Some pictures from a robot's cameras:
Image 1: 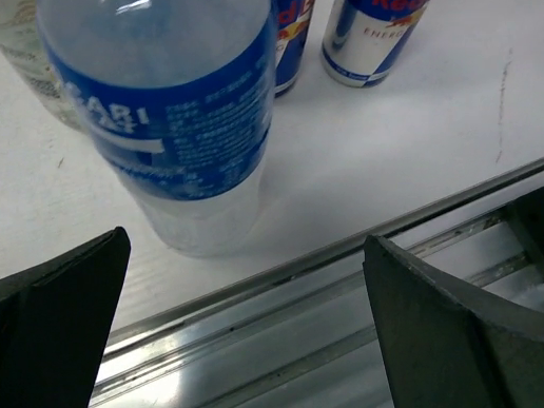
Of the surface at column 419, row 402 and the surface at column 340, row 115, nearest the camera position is the surface at column 419, row 402.
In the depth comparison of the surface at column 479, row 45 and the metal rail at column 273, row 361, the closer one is the metal rail at column 273, row 361.
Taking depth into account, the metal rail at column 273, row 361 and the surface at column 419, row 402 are 136 mm apart.
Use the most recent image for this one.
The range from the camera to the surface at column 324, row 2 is 312 mm.
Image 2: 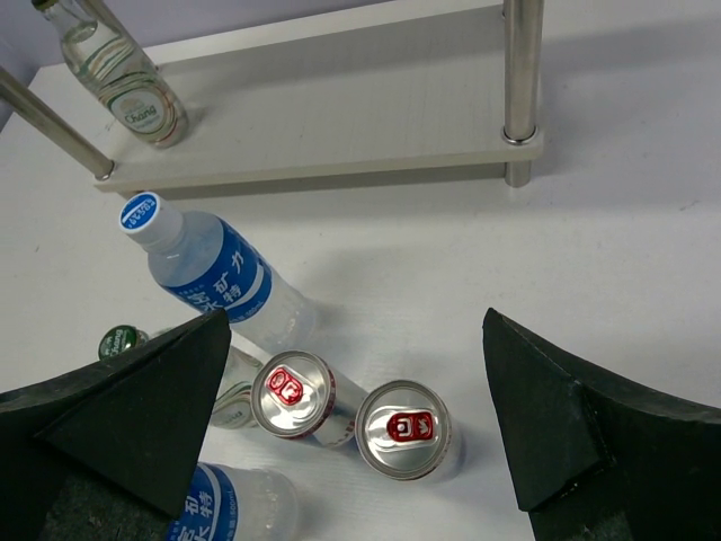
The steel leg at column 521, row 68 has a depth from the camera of 318 mm.
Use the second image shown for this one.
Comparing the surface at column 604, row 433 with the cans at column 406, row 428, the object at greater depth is the cans at column 406, row 428.
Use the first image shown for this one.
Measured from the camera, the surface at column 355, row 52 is 257 mm away.
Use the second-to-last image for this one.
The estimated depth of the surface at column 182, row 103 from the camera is 102 mm.
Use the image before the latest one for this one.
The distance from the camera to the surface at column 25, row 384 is 87 mm.
